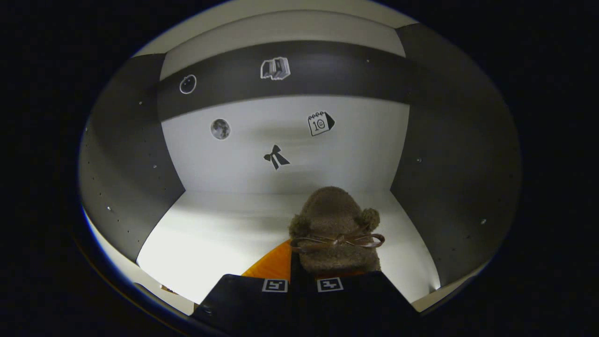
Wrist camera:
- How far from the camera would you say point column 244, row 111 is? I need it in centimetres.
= 21
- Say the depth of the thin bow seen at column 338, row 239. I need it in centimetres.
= 9
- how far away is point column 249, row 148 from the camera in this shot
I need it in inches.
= 10
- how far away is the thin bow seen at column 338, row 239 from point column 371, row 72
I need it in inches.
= 10
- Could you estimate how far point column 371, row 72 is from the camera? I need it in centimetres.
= 17
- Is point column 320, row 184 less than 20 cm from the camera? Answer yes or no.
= No
